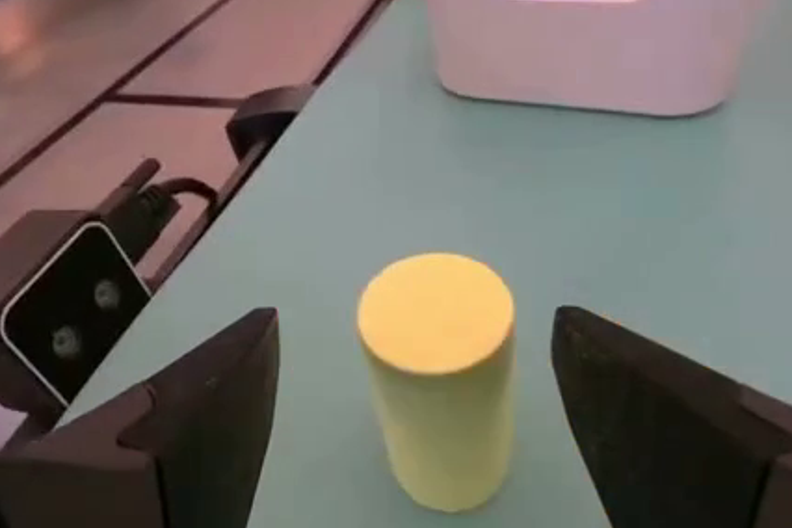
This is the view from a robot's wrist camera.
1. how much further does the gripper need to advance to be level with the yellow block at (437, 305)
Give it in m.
0.010 m
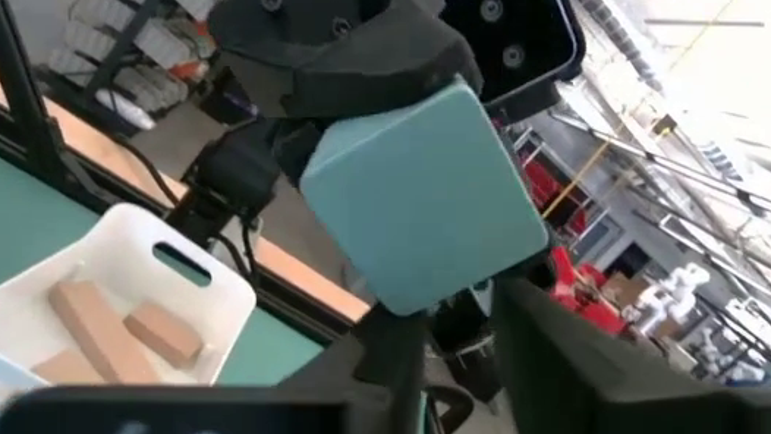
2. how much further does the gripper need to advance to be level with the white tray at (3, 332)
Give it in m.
0.174 m
